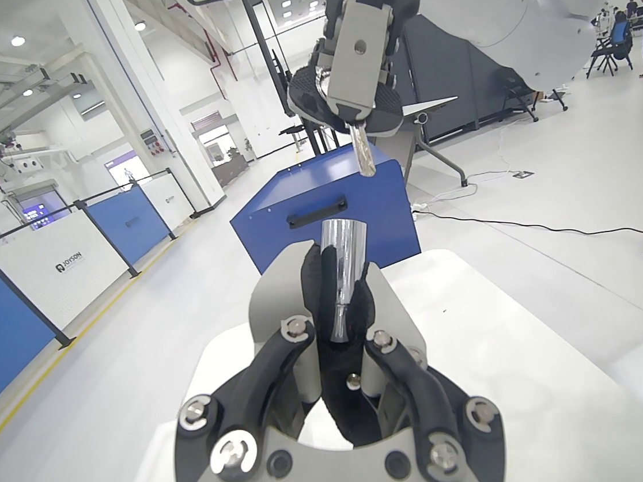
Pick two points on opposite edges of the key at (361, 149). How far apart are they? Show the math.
True size ≈ 2.3 cm
Edges: (357, 127), (368, 177)
Apparent size = √((368 − 357)² + (177 − 127)²) = 51 px
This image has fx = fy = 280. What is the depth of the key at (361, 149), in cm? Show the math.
Distance = focal length × true size / apparent size = 280 × 2.3 / 51 = 12.6 cm
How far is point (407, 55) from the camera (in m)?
3.241
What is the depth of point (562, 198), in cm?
175.3
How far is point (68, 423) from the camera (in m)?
1.540
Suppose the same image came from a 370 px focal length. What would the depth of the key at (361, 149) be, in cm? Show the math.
Distance = focal length × true size / apparent size = 370 × 2.3 / 51 = 16.7 cm
